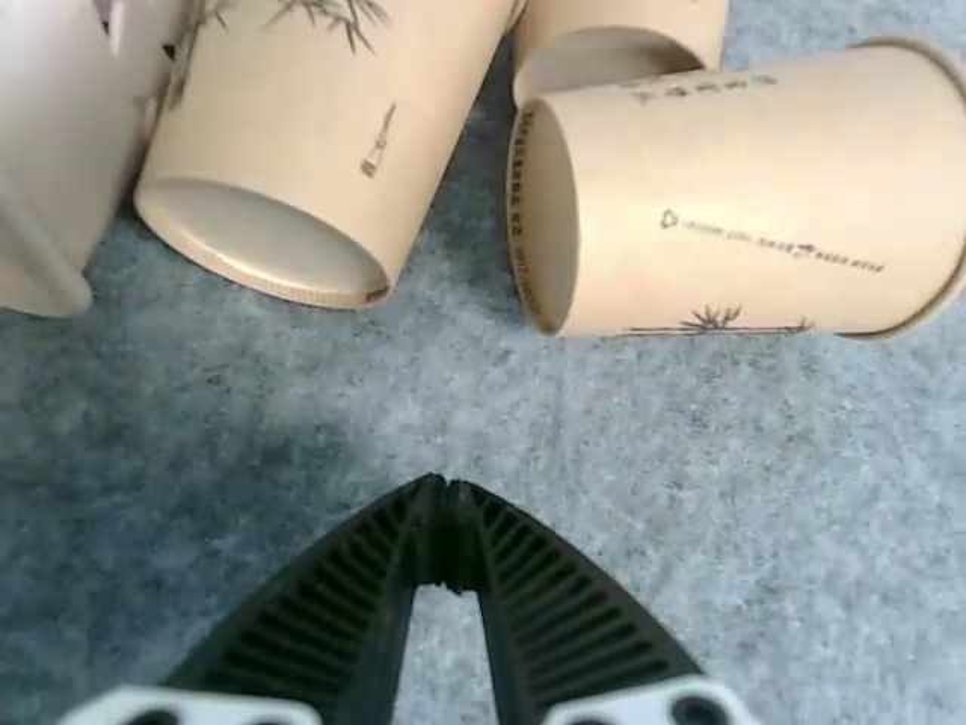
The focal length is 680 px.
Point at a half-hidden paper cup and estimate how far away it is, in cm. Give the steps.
Position in the image: (782, 197)
Edges: (736, 73), (736, 331)
Apparent size = 331 - 73 = 258 px
Real size: about 5.5 cm
Depth = focal length * real size / apparent size = 680 * 5.5 / 258 = 14.5 cm
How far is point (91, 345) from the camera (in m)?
0.16
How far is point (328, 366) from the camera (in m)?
0.17
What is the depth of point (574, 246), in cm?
13.5
